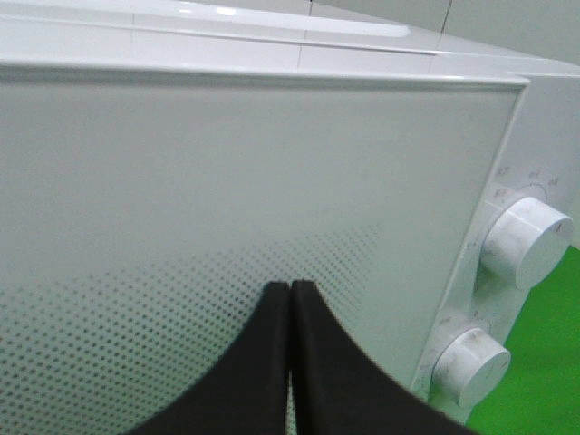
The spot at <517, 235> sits 24 cm from the camera.
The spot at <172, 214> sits 10 cm from the camera.
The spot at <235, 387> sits 7 cm from the camera.
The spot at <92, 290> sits 9 cm from the camera.
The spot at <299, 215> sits 12 cm from the camera.
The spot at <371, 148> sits 12 cm from the camera.
